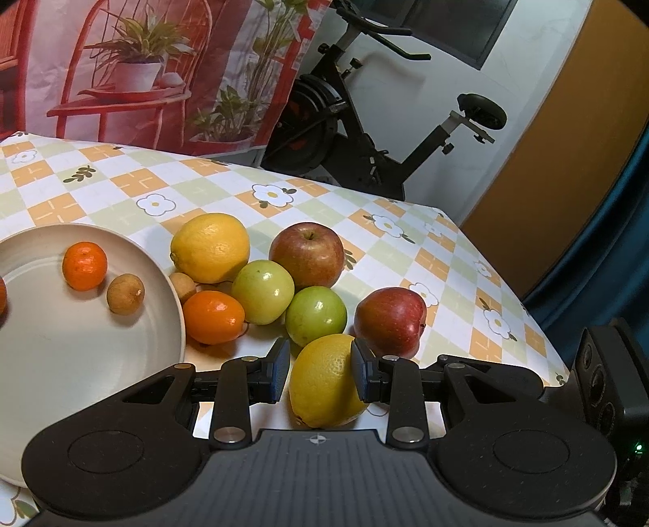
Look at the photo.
Distance from the spot at (x=338, y=165) to the spot at (x=469, y=234)? Use millimeters. A rough figure will do.
693
Distance from the spot at (x=402, y=388) to the spot at (x=265, y=326)? Use millimeters. A rough figure will do.
162
Distance from the spot at (x=334, y=318) to the spot at (x=421, y=151)? Use millimeters. A rough figure will do.
1069
Of the two, the spot at (x=338, y=165) and the spot at (x=402, y=388), which one is farther back?
spot at (x=338, y=165)
Which would the camera see as farther away: the spot at (x=564, y=187) or the spot at (x=265, y=326)?
spot at (x=564, y=187)
Find the depth of the spot at (x=334, y=318). Use millimeters. A rough figure will do.
216
Where along the depth axis is the spot at (x=421, y=151), counting from the camera? Use millimeters. A rough figure will do.
1072
